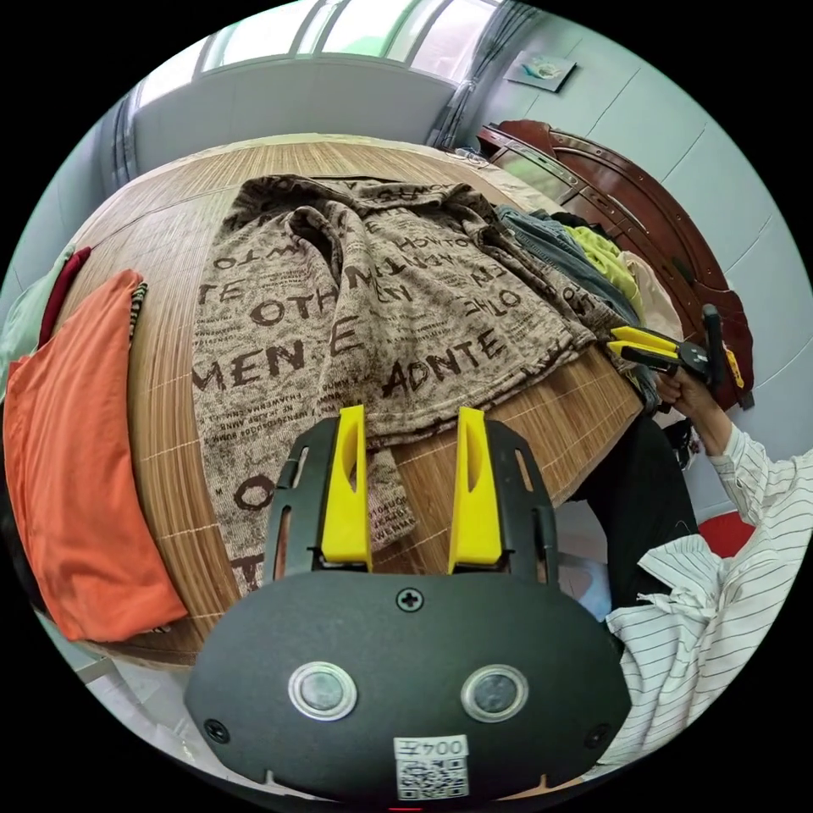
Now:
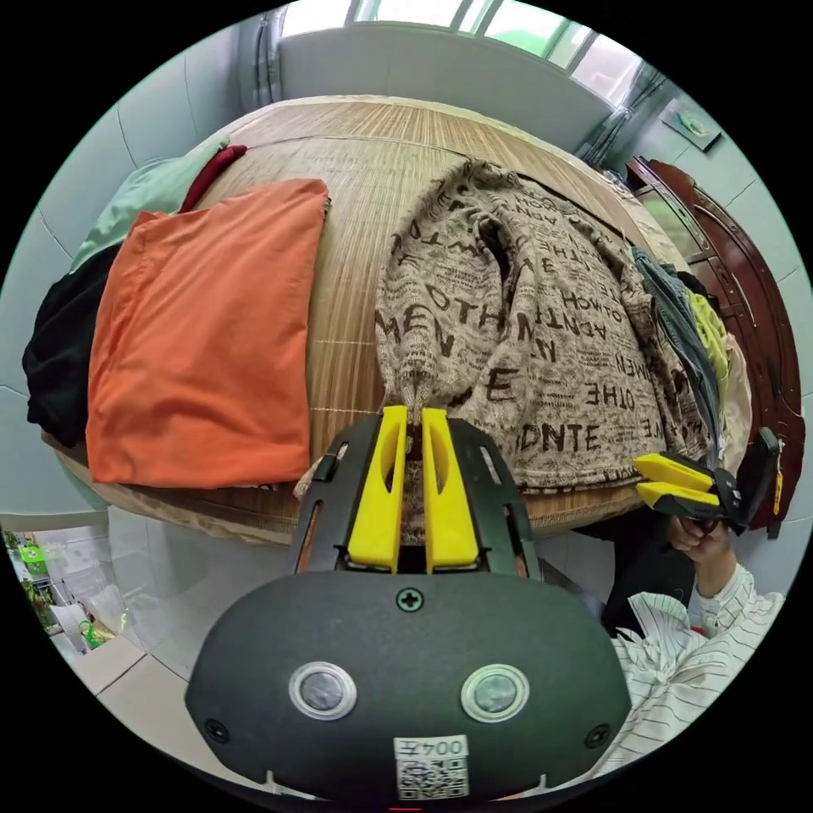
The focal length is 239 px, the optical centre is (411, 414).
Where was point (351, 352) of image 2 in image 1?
[172, 467]
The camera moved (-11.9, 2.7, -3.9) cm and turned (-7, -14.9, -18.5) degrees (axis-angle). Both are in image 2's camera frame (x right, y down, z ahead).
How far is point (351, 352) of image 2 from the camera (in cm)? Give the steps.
In image 1: (172, 467)
Lens distortion: too large to triangulate
Depth ≈ 25.0 cm
